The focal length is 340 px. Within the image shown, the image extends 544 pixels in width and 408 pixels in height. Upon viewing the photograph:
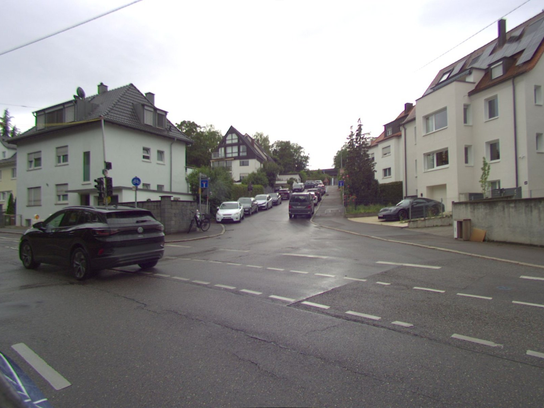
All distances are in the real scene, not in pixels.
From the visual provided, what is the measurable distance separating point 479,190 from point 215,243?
20311 mm

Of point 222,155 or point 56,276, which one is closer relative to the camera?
point 56,276

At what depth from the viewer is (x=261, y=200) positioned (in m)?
38.2

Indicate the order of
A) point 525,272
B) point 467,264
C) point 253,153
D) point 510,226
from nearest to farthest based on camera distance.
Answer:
point 525,272 < point 467,264 < point 510,226 < point 253,153

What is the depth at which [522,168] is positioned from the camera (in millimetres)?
21130

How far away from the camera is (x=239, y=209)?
2558cm

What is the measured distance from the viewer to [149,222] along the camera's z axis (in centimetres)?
709

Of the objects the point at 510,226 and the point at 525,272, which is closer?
the point at 525,272

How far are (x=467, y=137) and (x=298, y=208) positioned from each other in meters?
13.6

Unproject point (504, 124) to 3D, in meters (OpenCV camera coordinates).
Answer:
(15.63, -5.19, 22.35)

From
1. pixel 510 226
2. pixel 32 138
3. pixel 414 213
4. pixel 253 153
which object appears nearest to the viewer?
pixel 510 226

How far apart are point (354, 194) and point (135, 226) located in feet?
86.1

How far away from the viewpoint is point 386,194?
33699mm

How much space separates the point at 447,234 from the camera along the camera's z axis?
14.8m

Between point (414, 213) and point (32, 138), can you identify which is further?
point (32, 138)

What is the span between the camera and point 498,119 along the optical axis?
22.8 m

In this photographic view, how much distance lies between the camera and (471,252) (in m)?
9.41

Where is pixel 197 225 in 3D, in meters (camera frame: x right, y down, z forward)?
(-4.09, 1.13, 18.71)

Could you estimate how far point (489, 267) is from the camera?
24.0 ft

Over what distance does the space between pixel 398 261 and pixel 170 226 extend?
18.2 feet

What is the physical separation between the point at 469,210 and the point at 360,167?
18798 millimetres

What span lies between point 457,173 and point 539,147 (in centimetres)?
497

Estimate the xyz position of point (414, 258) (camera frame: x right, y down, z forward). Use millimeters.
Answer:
(3779, 1399, 8901)
